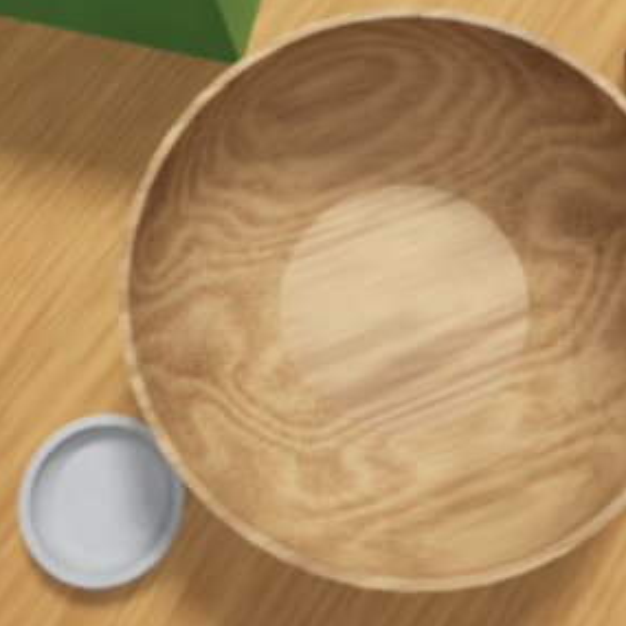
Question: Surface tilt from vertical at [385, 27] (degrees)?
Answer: 7°

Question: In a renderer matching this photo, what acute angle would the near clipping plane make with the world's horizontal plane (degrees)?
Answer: 9°

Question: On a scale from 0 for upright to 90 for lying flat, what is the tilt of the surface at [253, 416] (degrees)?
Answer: 43°

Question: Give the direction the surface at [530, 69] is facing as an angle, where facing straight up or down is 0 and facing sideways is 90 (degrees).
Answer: 78°

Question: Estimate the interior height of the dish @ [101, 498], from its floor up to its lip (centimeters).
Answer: 0.9 centimetres

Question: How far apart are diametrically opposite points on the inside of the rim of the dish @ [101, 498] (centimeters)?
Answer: 5.1 centimetres

